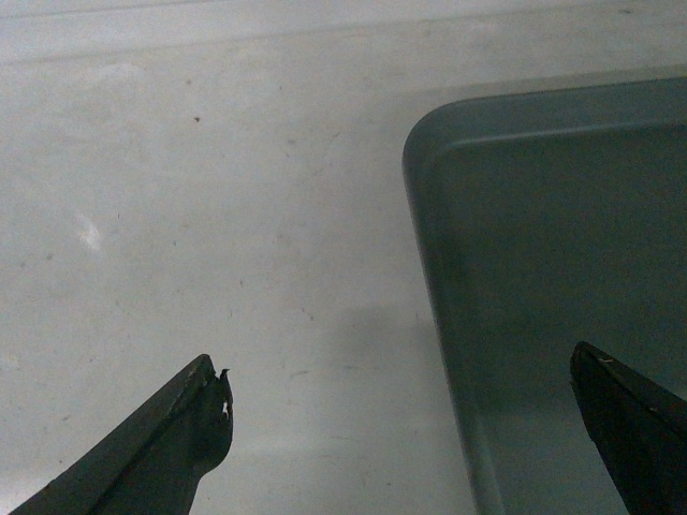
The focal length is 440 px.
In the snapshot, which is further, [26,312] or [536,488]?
[26,312]

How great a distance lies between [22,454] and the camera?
0.14 meters

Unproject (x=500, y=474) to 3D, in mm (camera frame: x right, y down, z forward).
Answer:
(44, 60, 123)

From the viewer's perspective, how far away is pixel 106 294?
16.4 centimetres

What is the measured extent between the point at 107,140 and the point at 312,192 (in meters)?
0.11

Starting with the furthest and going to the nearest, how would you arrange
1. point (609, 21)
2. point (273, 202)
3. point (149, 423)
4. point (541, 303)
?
point (609, 21), point (273, 202), point (541, 303), point (149, 423)

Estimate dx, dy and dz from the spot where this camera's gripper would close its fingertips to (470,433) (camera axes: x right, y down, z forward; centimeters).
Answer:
(2.8, 2.9, 3.0)

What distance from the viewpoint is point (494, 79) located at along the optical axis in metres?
0.22

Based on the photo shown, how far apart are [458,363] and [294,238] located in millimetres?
78

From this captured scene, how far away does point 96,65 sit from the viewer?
0.23 m

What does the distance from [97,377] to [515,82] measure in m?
0.23

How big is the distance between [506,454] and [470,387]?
0.02 m

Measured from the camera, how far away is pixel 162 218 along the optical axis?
0.18m

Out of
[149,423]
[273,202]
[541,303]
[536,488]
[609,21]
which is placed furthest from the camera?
[609,21]

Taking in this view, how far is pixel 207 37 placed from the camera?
0.24 m

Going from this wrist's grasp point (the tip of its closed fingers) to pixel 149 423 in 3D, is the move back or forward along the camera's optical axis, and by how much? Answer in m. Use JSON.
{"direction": "back", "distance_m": 0.026}

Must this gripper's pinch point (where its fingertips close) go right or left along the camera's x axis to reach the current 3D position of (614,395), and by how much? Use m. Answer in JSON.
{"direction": "right", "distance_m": 0.044}

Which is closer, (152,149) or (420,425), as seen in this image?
(420,425)

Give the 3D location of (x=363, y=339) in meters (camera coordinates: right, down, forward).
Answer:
(0.005, 0.025, 0.149)

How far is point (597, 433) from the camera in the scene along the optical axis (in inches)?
3.55

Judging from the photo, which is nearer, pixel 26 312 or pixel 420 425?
pixel 420 425

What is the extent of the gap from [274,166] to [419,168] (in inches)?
2.53

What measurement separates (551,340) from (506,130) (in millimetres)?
96

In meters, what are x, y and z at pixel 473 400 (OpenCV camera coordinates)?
(0.039, 0.042, 0.135)

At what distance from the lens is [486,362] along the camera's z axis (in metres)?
0.14

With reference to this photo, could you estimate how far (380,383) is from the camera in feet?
0.46

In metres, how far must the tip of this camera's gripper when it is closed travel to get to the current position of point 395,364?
0.04
